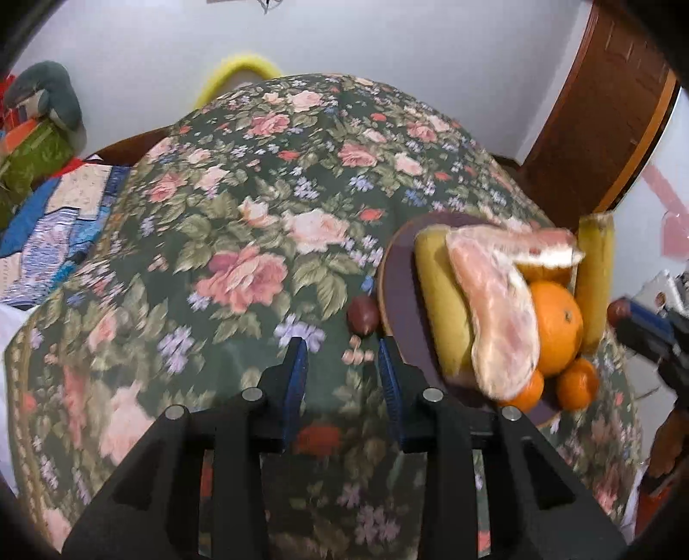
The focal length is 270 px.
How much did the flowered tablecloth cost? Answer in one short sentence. I can't tell the tablecloth's price from the photo.
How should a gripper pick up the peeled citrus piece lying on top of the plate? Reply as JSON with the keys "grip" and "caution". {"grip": "light and slow, with the jaws closing on the sides", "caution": "the soft flesh can be crushed or torn easily"}
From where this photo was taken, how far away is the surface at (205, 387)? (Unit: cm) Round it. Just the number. 12
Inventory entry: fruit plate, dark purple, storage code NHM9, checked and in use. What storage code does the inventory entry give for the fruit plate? NHM9
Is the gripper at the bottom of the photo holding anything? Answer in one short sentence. No, its two jaws are open and hold nothing.
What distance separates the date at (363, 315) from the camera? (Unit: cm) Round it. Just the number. 16
